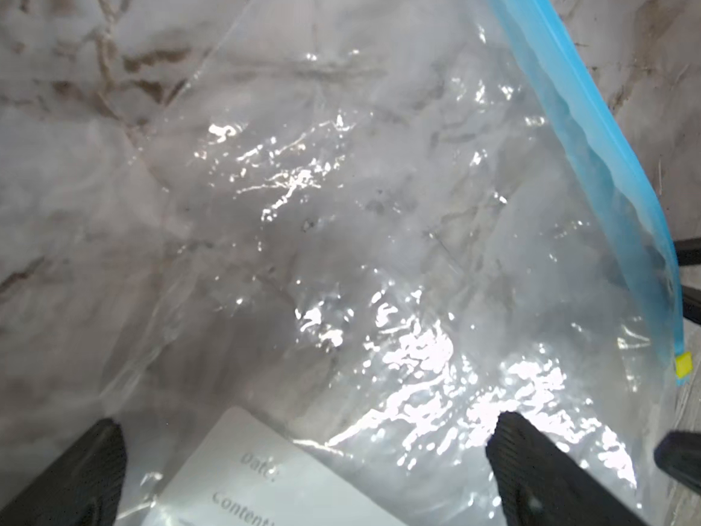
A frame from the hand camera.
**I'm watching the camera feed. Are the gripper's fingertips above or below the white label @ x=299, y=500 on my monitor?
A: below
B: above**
B

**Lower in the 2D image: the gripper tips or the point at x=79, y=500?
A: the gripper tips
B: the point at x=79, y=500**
B

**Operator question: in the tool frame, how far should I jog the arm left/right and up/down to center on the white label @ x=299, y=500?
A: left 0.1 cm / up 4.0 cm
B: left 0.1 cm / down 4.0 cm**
B

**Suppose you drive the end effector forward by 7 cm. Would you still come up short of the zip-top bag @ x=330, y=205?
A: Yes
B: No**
B

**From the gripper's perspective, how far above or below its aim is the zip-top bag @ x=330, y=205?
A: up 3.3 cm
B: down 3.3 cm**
A

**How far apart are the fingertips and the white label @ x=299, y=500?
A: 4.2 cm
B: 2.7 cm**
A

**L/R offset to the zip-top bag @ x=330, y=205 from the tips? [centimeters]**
right 0.9 cm

